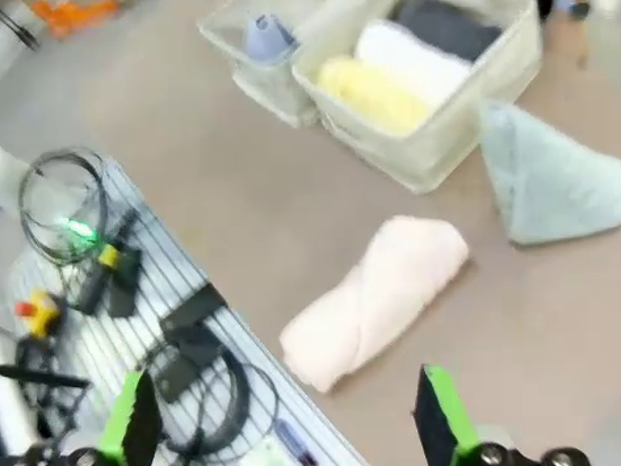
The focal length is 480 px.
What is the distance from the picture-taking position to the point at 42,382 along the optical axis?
0.676 metres

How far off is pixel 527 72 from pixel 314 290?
0.416 meters

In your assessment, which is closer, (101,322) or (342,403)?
(342,403)

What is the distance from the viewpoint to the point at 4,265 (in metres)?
2.331

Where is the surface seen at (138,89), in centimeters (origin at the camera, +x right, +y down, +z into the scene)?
(-36.8, -30.9, 94.8)

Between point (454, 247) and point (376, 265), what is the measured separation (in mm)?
90

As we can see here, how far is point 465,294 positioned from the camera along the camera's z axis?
543 millimetres

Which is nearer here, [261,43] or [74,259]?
[261,43]

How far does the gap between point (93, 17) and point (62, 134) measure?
1.173 meters

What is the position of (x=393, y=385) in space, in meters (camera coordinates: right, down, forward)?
(0.098, 0.178, 0.534)

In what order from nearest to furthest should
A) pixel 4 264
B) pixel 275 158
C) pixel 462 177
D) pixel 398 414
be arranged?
pixel 398 414
pixel 462 177
pixel 275 158
pixel 4 264

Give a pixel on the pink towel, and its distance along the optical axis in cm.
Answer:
[378, 297], 50.4 cm

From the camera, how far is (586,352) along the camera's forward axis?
464 millimetres

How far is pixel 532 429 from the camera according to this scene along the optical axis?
0.457m

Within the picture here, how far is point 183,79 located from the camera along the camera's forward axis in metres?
0.897

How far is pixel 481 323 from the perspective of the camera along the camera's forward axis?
1.716 feet

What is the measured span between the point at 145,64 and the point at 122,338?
23.45 inches

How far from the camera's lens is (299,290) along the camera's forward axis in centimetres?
62.5
